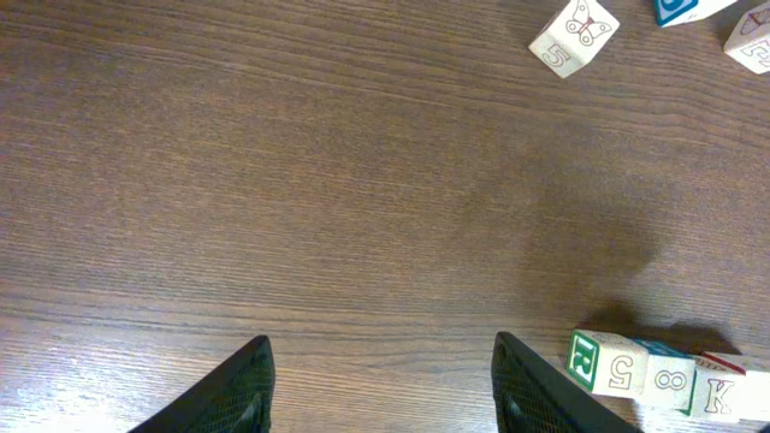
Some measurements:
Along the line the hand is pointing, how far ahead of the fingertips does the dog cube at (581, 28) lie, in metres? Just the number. 0.172
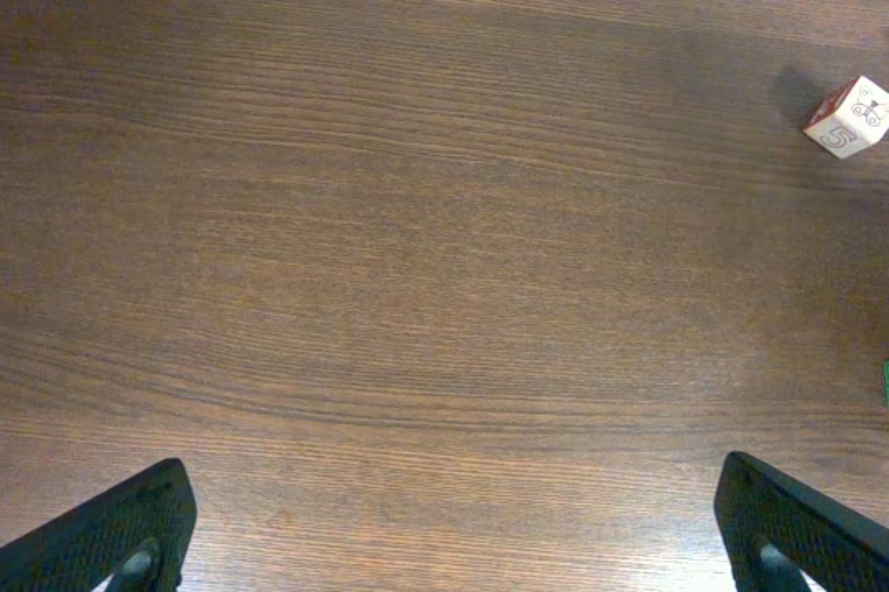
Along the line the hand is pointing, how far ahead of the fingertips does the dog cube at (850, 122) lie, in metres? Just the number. 0.255
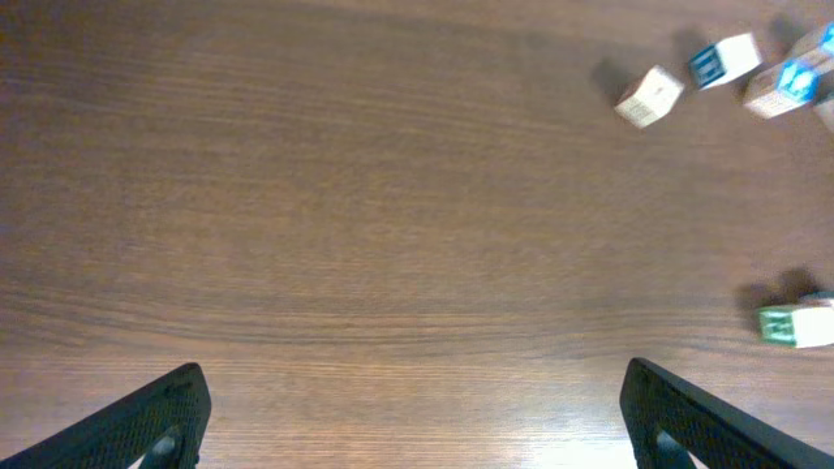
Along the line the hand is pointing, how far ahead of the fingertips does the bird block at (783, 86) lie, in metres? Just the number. 0.308
